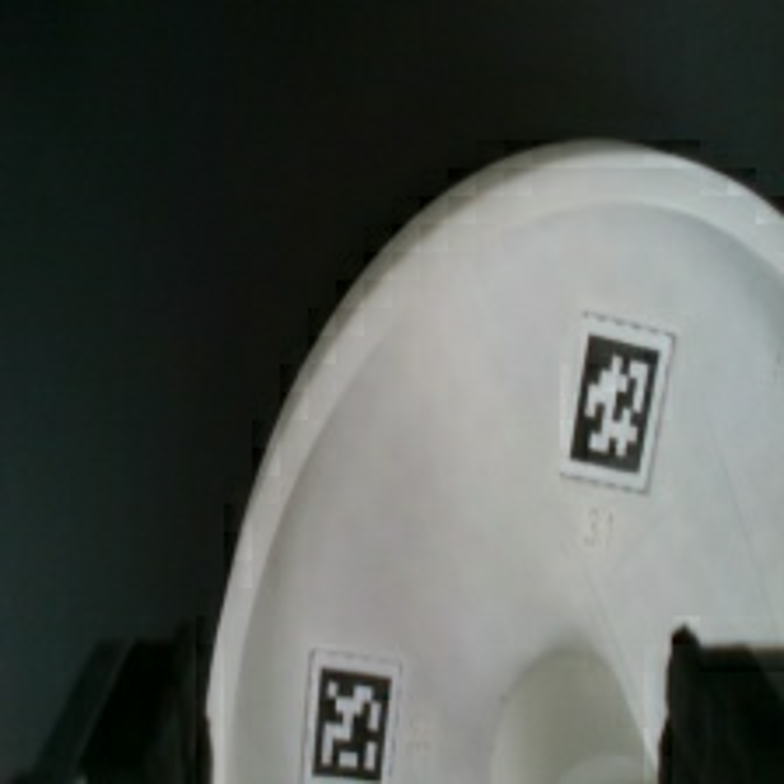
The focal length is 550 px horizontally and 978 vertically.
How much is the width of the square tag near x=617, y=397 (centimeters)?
2.3 centimeters.

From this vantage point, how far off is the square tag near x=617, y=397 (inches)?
5.7 inches.

